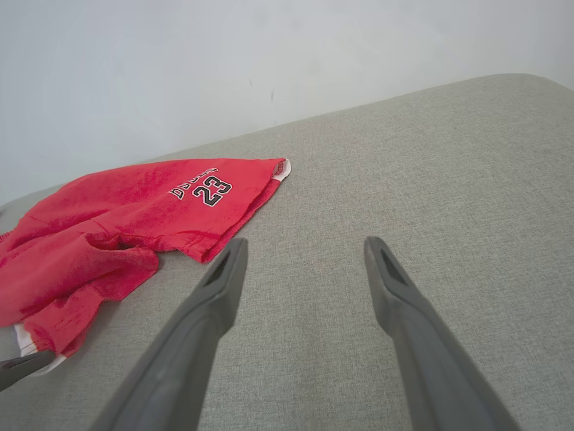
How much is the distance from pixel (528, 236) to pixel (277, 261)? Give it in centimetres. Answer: 19 centimetres
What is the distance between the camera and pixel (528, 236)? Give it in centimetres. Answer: 20 centimetres
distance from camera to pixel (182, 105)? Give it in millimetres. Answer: 612 millimetres
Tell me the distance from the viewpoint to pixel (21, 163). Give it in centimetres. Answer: 73 centimetres
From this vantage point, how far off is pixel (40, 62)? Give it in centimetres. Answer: 57 centimetres
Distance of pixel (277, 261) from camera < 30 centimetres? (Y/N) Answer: Y
